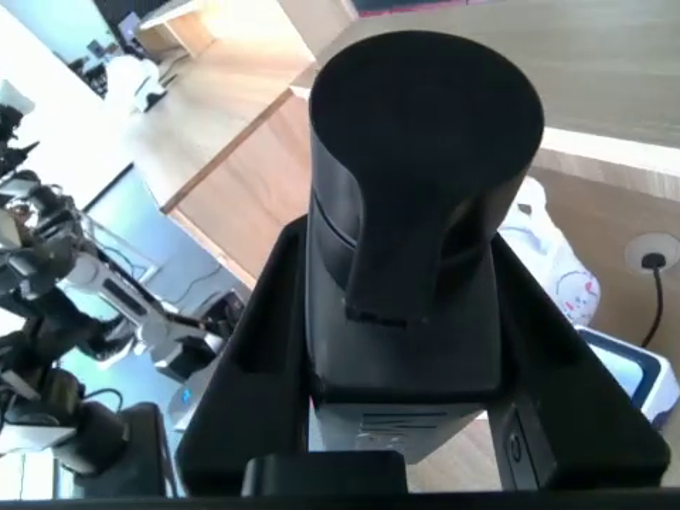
The depth of pixel (x=553, y=138) is 15 inches.
The distance between the lens and pixel (x=462, y=451) is 21 inches.
Between pixel (x=196, y=339) and pixel (x=652, y=121), the one that comes first in depth is pixel (x=652, y=121).
Of pixel (x=211, y=350) and pixel (x=677, y=47), the one farther from the camera is pixel (x=211, y=350).
The direct distance between pixel (x=211, y=350) and pixel (x=462, y=451) works out to 55 inches.
